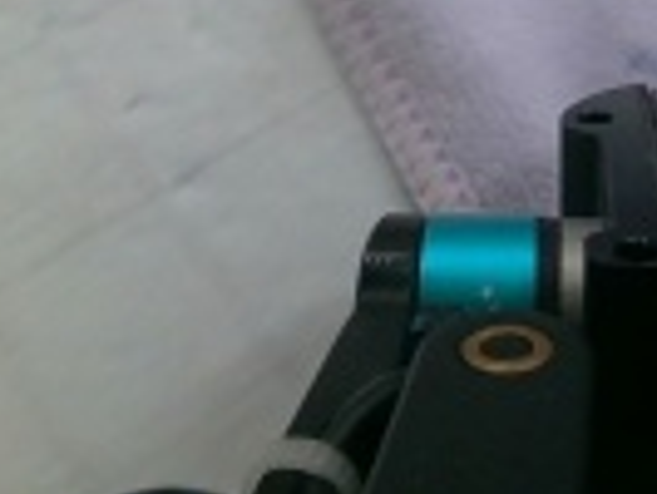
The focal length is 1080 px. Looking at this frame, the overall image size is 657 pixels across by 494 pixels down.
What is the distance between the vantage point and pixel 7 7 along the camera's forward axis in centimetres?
12.9

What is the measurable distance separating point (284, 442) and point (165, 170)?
2.06 inches

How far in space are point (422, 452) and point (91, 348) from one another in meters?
0.06

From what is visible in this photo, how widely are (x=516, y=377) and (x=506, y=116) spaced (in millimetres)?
37

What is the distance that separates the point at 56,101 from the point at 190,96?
0.046 ft

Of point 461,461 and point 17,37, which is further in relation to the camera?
point 17,37

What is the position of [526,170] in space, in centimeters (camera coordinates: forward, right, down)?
(9.7, 1.8, -0.7)

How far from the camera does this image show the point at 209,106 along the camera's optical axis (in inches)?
4.81

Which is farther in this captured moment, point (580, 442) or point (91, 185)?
point (91, 185)

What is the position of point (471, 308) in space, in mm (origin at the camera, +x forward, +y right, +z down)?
(82, 11, 5)

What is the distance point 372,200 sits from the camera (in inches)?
4.58

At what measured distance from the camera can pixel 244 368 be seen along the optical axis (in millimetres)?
109

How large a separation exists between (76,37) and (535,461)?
3.31 inches

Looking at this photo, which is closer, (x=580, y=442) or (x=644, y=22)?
(x=580, y=442)

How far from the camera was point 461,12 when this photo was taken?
106mm

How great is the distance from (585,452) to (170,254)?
0.06m

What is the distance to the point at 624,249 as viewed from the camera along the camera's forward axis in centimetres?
7.7

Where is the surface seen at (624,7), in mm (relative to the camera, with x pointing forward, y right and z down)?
(113, 32, -26)

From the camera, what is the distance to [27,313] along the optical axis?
0.371 ft

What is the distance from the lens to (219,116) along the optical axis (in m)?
0.12

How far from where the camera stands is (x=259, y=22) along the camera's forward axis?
0.13m
